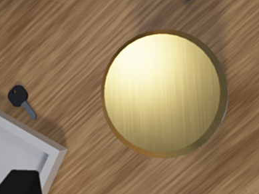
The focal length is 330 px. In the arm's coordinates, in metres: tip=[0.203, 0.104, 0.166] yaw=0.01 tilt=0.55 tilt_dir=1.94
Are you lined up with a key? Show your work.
Key: pixel (21, 99)
Where the gripper would land: (209, 143)
Offset right in the image ≈ -0.186 m
Offset up in the image ≈ 0.035 m
Image right, in the arm's axes = (cos(yaw), sin(yaw)) = (cos(0.01), sin(0.01)) = (1.000, 0.010)
Image up, in the arm's axes = (-sin(yaw), cos(yaw)) = (-0.010, 1.000)
Move = offset right · image right + offset up · image up = -0.186 · (1.000, 0.010) + 0.035 · (-0.010, 1.000) = (-0.186, 0.033) m
Target = tip + move = (0.203, 0.104) + (-0.186, 0.033) = (0.017, 0.137) m
Length of the move = √((-0.186)² + 0.033²) = 0.189 m
Lined up (within 0.02 m)? 0.189 ≥ 0.02, so no
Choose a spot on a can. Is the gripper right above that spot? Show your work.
Can: pixel (164, 93)
Where the gripper would land: (209, 143)
Offset right in the image ≈ -0.020 m
Offset up in the image ≈ 0.036 m
Image right, in the arm's axes = (cos(yaw), sin(yaw)) = (cos(0.01), sin(0.01)) = (1.000, 0.010)
Image up, in the arm's axes = (-sin(yaw), cos(yaw)) = (-0.010, 1.000)
Move = offset right · image right + offset up · image up = -0.020 · (1.000, 0.010) + 0.036 · (-0.010, 1.000) = (-0.020, 0.036) m
Target = tip + move = (0.203, 0.104) + (-0.020, 0.036) = (0.183, 0.140) m
Length of the move = √((-0.020)² + 0.036²) = 0.041 m
Lined up (within 0.02 m)? 0.041 ≥ 0.02, so no
